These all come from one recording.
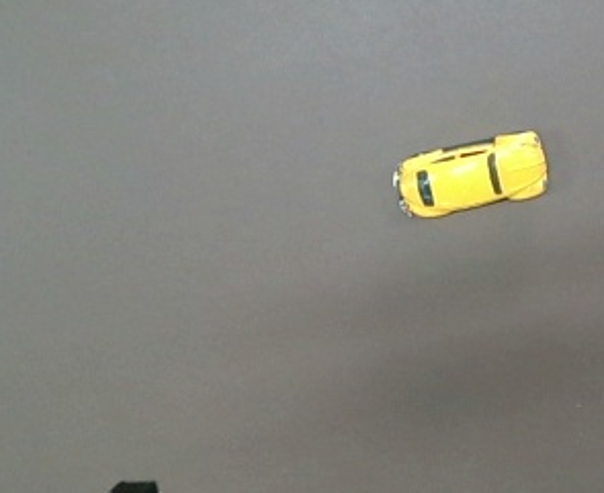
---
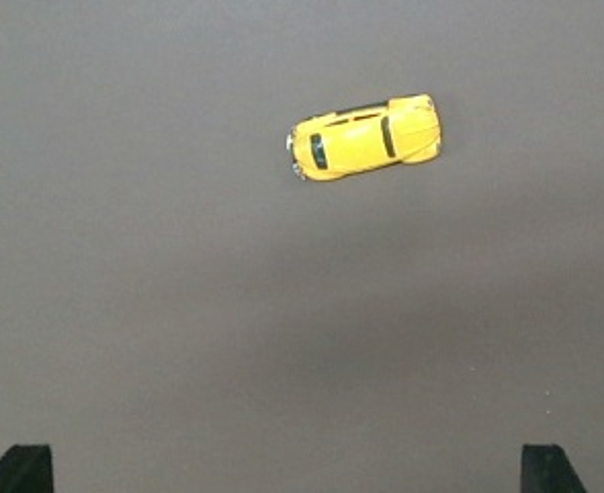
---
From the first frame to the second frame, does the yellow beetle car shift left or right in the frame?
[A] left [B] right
[A]
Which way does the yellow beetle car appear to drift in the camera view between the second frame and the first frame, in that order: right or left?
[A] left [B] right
[B]
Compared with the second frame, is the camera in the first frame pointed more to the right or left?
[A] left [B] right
[A]
